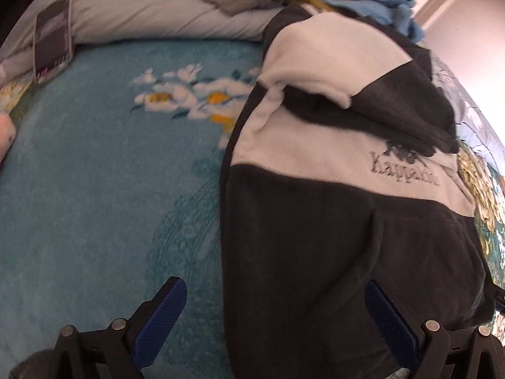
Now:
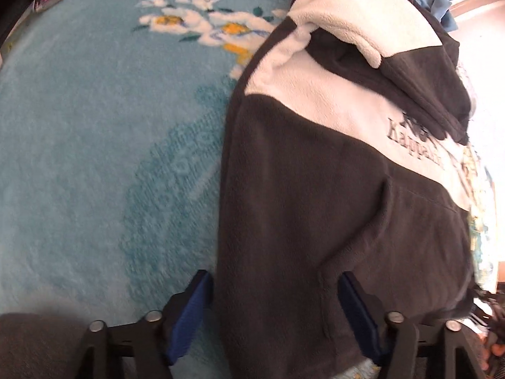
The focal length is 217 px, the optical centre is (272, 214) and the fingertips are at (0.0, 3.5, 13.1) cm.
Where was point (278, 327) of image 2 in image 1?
[281, 358]
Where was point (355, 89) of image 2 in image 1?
[333, 133]
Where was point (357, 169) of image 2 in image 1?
[341, 211]
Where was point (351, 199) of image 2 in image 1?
[338, 240]
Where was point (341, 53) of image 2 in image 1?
[313, 102]
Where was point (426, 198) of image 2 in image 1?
[420, 219]
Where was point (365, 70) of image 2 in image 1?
[339, 112]
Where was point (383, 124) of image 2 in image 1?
[365, 160]
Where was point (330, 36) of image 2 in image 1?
[298, 91]
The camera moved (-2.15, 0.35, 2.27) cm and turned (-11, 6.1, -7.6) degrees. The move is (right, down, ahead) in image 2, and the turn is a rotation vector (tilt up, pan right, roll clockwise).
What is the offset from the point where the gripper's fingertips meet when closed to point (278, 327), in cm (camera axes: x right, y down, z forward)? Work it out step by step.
In image 1: (281, 358)
Lens distortion: noticeable, but triangulation still works here
Corrected for the turn = (281, 358) rotated by (11, -6.1, 7.6) degrees = (243, 303)
Disparity in x = 243 − 278 = -35 px
Pixels from centre = 243 − 272 = -29 px
Depth = (focal length × move right − pixels from centre × move ahead) ÷ disparity = (217 × (-2.15) − (-29) × 2.27) ÷ (-35) = (-466.55 − (-65.83)) ÷ (-35) = -400.72 ÷ (-35) = 11.4 cm
Right of the camera ≈ 0.4 cm
Down from the camera ≈ 6.5 cm
Offset = (right, down, depth) − fingertips = (0.4, 6.5, 11.4) − (0.0, 3.5, 13.1) = (0.4, 3.0, -1.7) cm
Between the fingers? no
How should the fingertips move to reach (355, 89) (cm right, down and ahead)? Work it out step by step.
In image 1: (333, 133)
Lens distortion: too large to triangulate
Depth ≈ 16.5 cm
Right of the camera ≈ 7.7 cm
Down from the camera ≈ -11.6 cm
Offset = (right, down, depth) − fingertips = (7.7, -11.6, 16.5) − (0.0, 3.5, 13.1) = (7.7, -15.1, 3.4) cm
Between the fingers? no
